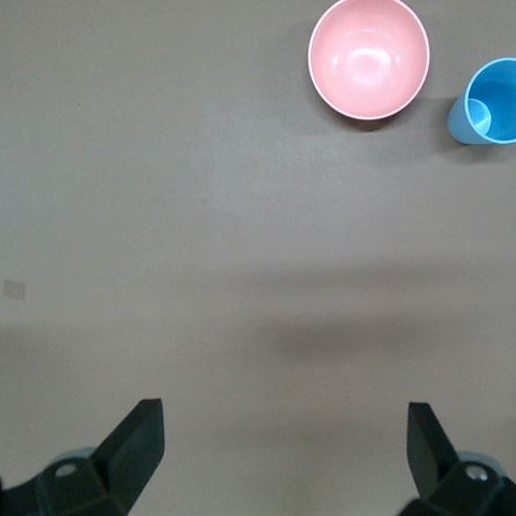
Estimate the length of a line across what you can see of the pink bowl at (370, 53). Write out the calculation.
Actual size: about 13.4 cm
Opposite edges: (309, 60), (428, 60)
Size in pixels = 428 - 309 = 119 px
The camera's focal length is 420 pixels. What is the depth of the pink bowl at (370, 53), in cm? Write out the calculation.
Distance from the camera = focal length * actual size / size in pixels = 420 * 13.4 / 119 = 47.3 cm
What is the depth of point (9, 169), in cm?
53.6
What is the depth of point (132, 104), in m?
0.524
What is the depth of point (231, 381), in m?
0.568
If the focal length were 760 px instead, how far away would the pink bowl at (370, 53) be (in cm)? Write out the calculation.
Distance from the camera = focal length * actual size / size in pixels = 760 * 13.4 / 119 = 85.6 cm
